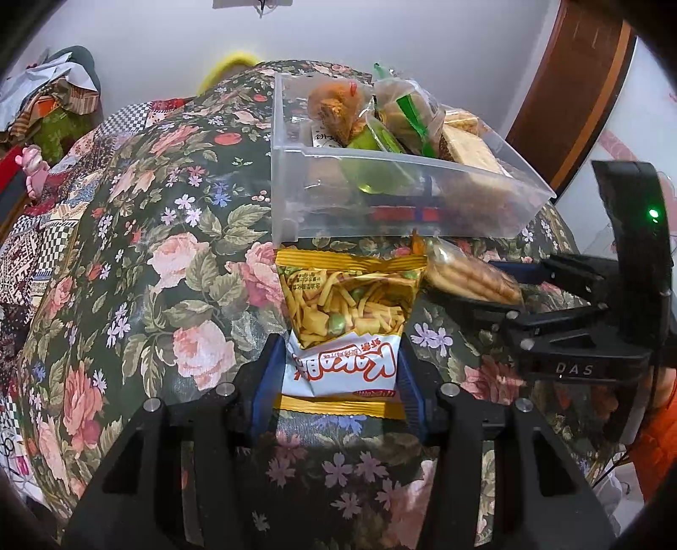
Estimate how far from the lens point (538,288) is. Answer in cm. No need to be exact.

20 centimeters

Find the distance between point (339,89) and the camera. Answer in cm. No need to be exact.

15 centimeters

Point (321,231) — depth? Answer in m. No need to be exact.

0.17 meters

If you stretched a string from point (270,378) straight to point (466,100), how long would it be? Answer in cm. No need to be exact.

218 centimeters

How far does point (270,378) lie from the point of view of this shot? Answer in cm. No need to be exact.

9 centimeters

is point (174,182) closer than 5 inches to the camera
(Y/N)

N

